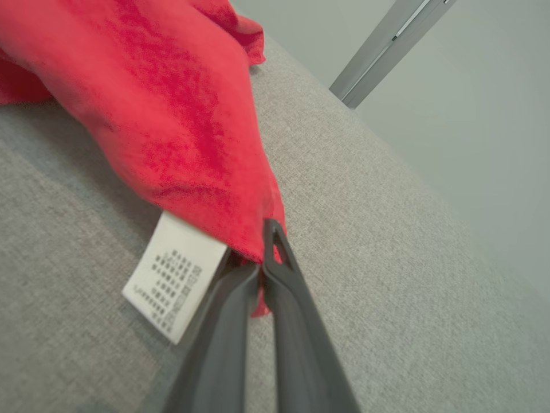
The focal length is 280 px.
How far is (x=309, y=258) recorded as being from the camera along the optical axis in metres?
0.152

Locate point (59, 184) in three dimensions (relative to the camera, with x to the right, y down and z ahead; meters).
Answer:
(-0.087, -0.009, 0.106)

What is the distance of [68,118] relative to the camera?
121mm

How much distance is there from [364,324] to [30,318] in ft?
0.475

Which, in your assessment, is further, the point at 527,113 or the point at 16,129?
the point at 527,113

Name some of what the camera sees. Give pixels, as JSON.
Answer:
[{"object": "red hem", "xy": [204, 155]}, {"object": "label", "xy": [173, 275]}]

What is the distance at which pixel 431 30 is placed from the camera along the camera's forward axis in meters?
0.475

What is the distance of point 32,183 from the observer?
101mm

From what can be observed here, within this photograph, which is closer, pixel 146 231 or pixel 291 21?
pixel 146 231

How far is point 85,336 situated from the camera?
0.088 meters

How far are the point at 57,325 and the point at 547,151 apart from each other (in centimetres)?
63.3

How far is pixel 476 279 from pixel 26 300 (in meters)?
0.294

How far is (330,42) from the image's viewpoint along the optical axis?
54.1cm

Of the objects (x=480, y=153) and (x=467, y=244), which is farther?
(x=480, y=153)

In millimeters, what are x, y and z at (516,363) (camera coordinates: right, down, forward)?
(177, 115, 214)

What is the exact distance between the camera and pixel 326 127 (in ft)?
0.782

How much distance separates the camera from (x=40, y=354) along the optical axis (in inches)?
3.15

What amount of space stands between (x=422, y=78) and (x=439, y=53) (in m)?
0.043
